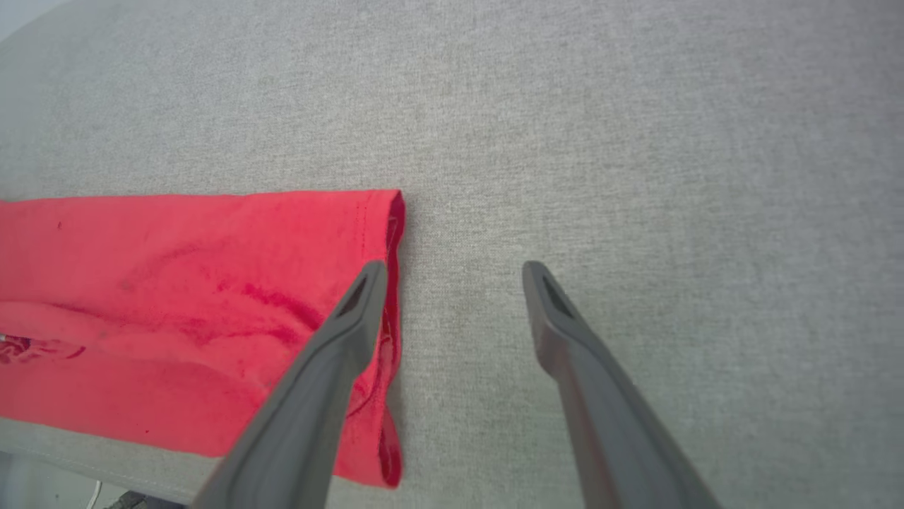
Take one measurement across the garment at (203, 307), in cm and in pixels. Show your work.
Physical span ≈ 13.7 cm
Endpoints: (203, 196), (203, 455)
Span in pixels = 455 - 196 = 259 px
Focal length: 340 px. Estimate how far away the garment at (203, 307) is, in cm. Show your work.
Distance from the camera = focal length * physical span / span in pixels = 340 * 13.7 / 259 = 18.0 cm
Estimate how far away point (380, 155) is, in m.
0.179
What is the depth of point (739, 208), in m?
0.137
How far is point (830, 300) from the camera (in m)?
0.123
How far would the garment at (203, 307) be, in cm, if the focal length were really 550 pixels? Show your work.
Distance from the camera = focal length * physical span / span in pixels = 550 * 13.7 / 259 = 29.1 cm
